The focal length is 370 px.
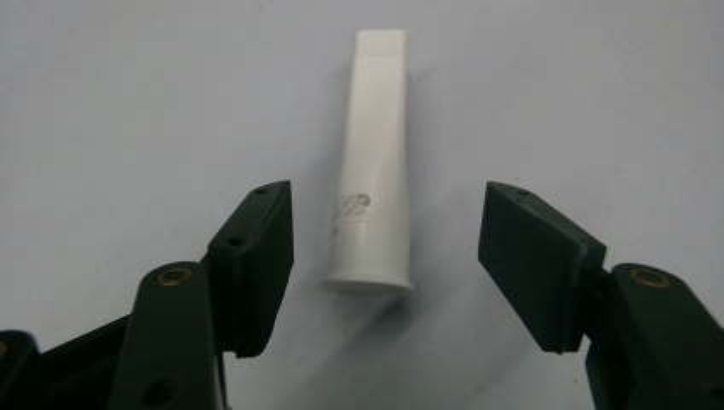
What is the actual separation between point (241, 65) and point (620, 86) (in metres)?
0.152

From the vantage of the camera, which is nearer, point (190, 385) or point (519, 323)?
point (190, 385)

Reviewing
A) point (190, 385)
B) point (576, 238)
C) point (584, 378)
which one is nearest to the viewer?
point (190, 385)

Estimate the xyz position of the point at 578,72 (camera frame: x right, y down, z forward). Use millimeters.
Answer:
(84, -52, 143)

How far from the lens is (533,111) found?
0.140 metres

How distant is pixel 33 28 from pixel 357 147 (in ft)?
0.579

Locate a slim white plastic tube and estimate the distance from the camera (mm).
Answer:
(371, 171), 114 mm

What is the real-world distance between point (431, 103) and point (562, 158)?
0.171 feet

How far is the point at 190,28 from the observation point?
167 mm

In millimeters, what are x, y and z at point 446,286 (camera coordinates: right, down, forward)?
(28, 27, 123)

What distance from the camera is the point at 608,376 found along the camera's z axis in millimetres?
64

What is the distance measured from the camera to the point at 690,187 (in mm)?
126

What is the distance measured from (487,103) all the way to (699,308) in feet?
0.328

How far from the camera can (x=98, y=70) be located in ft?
0.537

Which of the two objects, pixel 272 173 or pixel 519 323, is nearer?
pixel 519 323

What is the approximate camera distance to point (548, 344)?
0.078 meters

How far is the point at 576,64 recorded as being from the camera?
0.144m

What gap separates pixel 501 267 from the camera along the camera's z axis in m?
0.093
